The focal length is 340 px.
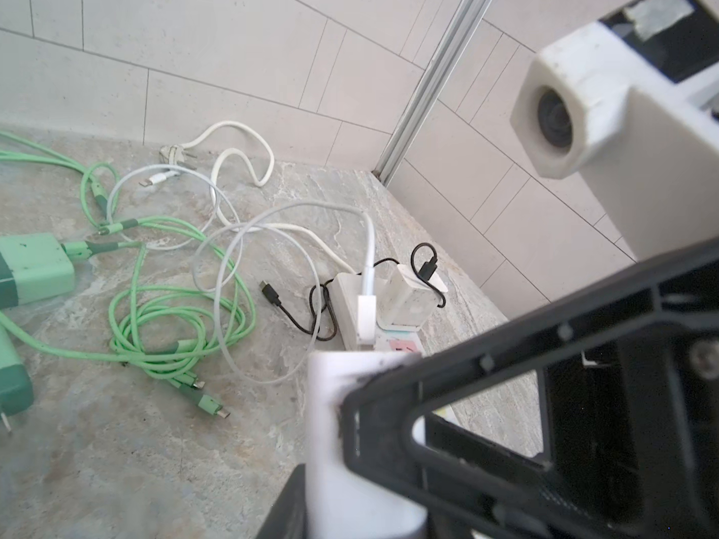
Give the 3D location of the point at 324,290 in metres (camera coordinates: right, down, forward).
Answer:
(-0.040, 0.023, 0.386)

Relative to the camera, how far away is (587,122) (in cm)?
9.9

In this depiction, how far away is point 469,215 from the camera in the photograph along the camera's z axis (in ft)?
2.17

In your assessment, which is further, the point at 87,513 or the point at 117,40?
the point at 117,40

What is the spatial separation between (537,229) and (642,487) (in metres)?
0.58

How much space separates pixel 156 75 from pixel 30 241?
266 mm

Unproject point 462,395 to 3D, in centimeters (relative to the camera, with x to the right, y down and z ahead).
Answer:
(2.2, 2.5, 7.2)

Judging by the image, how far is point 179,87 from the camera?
440 mm

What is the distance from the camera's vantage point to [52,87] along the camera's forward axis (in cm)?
36.7

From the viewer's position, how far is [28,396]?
18.7 cm

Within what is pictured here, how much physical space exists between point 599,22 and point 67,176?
1.367 ft

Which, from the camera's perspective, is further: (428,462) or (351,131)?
(351,131)

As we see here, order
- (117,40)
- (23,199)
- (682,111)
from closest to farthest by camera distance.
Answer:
(682,111) → (23,199) → (117,40)

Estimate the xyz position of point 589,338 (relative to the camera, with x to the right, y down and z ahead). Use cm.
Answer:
(4.4, 1.3, 6.5)

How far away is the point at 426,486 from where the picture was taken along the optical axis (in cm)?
7.1

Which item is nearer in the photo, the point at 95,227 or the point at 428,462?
the point at 428,462

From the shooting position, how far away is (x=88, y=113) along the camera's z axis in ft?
1.31

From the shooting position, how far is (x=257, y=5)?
1.435 feet

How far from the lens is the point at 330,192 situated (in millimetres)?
574

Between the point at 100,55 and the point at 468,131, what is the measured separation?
1.820ft

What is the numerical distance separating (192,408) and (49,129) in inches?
14.17

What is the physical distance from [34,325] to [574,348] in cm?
30.6

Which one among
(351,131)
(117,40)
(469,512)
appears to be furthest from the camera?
(351,131)
